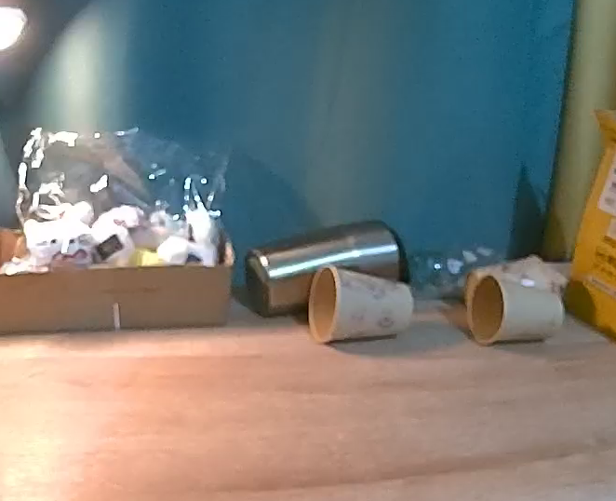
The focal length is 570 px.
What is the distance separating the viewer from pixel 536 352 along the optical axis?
0.556 metres

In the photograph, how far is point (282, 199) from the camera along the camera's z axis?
0.658 metres

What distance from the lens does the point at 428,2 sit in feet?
1.962

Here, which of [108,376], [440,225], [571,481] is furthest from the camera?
[440,225]

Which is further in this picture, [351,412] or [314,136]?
[314,136]

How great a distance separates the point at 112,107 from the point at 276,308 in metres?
0.274

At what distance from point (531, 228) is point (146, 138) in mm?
511

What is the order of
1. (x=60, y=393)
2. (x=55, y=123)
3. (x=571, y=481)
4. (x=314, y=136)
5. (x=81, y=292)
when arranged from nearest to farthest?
(x=571, y=481), (x=60, y=393), (x=81, y=292), (x=55, y=123), (x=314, y=136)

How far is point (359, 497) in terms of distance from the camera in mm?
335

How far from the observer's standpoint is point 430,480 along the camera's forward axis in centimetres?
35.4

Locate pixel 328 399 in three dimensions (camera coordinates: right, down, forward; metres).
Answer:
(0.016, 0.118, 0.447)

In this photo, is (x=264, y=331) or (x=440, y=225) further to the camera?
(x=440, y=225)

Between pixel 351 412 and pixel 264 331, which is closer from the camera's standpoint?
pixel 351 412

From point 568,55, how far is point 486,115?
0.154m

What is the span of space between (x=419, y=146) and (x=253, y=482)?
1.478 ft

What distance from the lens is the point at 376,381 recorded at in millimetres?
479

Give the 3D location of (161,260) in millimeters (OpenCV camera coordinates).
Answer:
(-141, 6, 539)

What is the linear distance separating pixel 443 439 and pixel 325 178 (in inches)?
13.75

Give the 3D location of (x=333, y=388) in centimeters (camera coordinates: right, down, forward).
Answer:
(2.1, 11.4, 46.3)

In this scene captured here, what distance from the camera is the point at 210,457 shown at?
0.362 m

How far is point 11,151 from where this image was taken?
1.761 feet

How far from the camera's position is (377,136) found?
0.650 m

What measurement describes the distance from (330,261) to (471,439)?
24.1 cm
